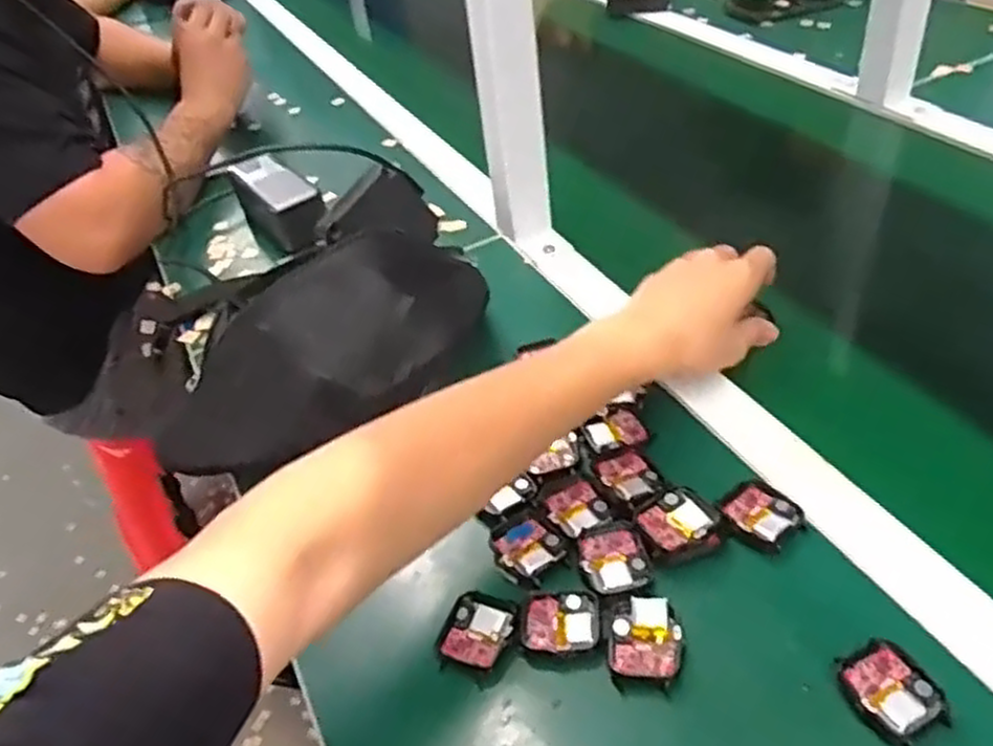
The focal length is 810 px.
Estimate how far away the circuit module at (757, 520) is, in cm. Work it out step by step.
Endpoints: (728, 492), (779, 551)
Physical size: about 4.6 cm
Size in pixels = sqrt((779 - 728)^2 + (551 - 492)^2) = 78 px
Depth = focal length * physical size / size in pixels = 810 * 4.6 / 78 = 47.8 cm
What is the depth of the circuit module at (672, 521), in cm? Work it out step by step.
Endpoints: (645, 546), (717, 511)
Physical size: about 4.7 cm
Size in pixels = sqrt((717 - 645)^2 + (546 - 511)^2) = 80 px
Depth = focal length * physical size / size in pixels = 810 * 4.7 / 80 = 47.6 cm
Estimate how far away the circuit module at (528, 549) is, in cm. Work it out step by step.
Endpoints: (500, 525), (549, 571)
Physical size: about 4.1 cm
Size in pixels = sqrt((549 - 500)^2 + (571 - 525)^2) = 67 px
Depth = focal length * physical size / size in pixels = 810 * 4.1 / 67 = 49.6 cm
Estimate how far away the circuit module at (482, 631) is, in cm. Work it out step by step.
Endpoints: (511, 602), (479, 683)
Physical size: about 4.8 cm
Size in pixels = sqrt((511 - 479)^2 + (683 - 602)^2) = 87 px
Depth = focal length * physical size / size in pixels = 810 * 4.8 / 87 = 44.7 cm
